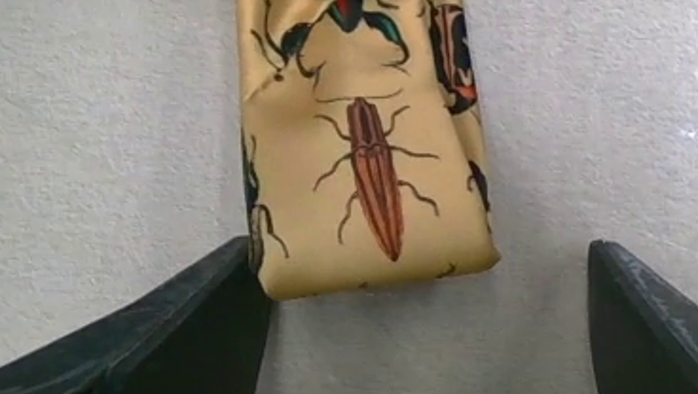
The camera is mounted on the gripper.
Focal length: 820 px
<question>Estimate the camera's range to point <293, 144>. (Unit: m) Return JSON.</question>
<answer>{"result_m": 0.129}</answer>
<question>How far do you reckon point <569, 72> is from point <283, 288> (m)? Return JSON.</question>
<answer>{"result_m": 0.070}</answer>
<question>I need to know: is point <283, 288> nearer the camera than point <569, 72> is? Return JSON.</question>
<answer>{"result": true}</answer>
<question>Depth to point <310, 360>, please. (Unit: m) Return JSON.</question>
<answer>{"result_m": 0.158}</answer>
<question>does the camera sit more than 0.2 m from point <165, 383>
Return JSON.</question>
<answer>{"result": false}</answer>
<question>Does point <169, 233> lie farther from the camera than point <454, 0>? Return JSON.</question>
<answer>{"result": true}</answer>
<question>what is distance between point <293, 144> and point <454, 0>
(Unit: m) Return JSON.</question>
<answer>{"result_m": 0.038}</answer>
